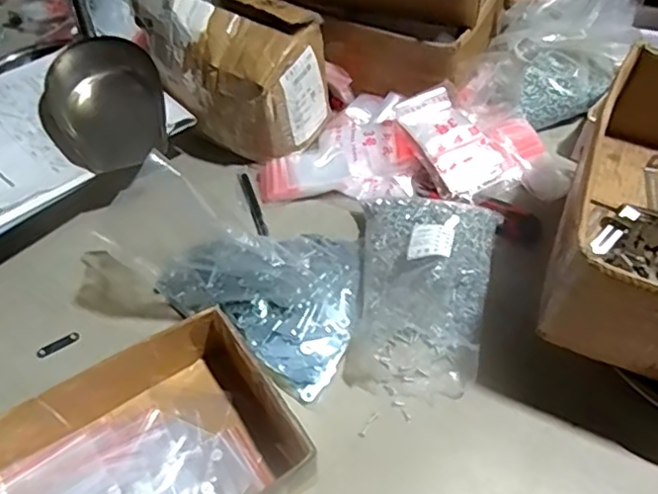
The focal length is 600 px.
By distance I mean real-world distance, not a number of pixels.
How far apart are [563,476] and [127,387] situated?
40.4 cm

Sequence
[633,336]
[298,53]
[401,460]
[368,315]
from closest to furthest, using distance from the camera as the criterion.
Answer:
[633,336]
[401,460]
[368,315]
[298,53]

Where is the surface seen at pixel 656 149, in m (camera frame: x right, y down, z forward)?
(0.371, -0.110, 0.680)

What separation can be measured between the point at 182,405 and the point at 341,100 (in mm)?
463

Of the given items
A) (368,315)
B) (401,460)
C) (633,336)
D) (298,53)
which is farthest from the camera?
(298,53)

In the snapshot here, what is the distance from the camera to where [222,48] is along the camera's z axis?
68.6 cm

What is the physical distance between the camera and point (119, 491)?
50.1cm

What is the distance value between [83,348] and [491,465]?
419 mm

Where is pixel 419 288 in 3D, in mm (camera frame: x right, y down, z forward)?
(94, 44, 626)

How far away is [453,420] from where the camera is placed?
57.0 cm

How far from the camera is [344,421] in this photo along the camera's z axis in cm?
57.5

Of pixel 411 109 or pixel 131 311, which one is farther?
pixel 411 109

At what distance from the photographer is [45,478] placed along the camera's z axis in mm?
523

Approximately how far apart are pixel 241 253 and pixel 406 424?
252mm

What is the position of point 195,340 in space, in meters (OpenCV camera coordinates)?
(-0.130, 0.091, 0.583)

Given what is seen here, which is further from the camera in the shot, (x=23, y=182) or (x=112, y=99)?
(x=112, y=99)

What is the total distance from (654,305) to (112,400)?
0.475 m

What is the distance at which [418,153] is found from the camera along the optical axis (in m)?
0.746

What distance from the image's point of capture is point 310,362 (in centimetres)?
58.2

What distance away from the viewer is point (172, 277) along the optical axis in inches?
25.92

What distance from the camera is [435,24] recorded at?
0.773 meters

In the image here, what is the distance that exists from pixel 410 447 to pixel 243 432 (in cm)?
15.6

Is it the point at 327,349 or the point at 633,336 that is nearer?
the point at 633,336
